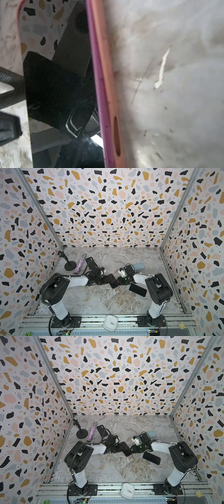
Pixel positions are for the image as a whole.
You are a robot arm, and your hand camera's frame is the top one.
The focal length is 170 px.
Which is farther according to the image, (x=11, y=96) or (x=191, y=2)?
(x=11, y=96)

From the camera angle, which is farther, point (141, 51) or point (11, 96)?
point (11, 96)

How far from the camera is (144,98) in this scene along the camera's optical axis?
0.092 metres

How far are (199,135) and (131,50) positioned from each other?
0.163 feet

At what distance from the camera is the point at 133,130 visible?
0.313 feet

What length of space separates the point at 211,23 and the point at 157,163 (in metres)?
0.065

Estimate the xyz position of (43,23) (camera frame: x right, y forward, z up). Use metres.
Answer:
(-0.045, 0.110, 0.037)

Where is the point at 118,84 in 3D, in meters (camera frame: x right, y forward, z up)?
(0.003, 0.099, 0.000)

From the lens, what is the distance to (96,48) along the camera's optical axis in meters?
0.090

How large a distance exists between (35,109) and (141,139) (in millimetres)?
74

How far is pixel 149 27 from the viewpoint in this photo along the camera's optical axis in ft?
0.292

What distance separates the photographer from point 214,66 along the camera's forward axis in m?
0.076

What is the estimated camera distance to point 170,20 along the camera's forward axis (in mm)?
84

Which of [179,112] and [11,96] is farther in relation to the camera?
[11,96]

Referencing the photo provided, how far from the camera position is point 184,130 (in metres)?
0.082

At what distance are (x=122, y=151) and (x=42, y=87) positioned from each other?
0.065 metres

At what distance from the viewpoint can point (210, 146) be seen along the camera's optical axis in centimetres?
7.8
